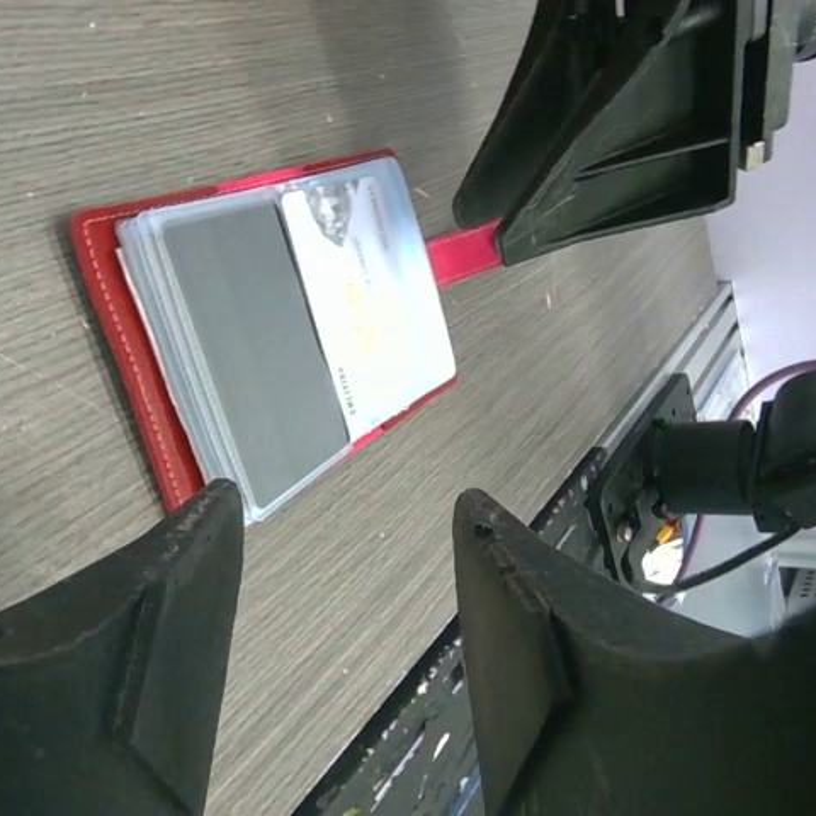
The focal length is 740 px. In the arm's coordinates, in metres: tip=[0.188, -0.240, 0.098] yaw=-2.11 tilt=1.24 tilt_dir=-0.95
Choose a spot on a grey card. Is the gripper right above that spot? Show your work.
Grey card: pixel (233, 267)
Where the gripper would land: (117, 511)
Offset right in the image ~ 0.020 m
Offset up in the image ~ 0.071 m
Image right, in the arm's axes = (cos(yaw), sin(yaw)) = (cos(-2.11), sin(-2.11)) = (-0.513, -0.858)
Image up, in the arm's axes = (-sin(yaw), cos(yaw)) = (0.858, -0.513)
Move = offset right * image right + offset up * image up = 0.020 * (-0.513, -0.858) + 0.071 * (0.858, -0.513) = (0.051, -0.054) m
New position = tip + move = (0.188, -0.240) + (0.051, -0.054) = (0.239, -0.294) m
Distance to move = sqrt(0.051**2 + (-0.054)**2) = 0.074 m
Lined up (within 0.02 m)? 0.074 >= 0.02, so no
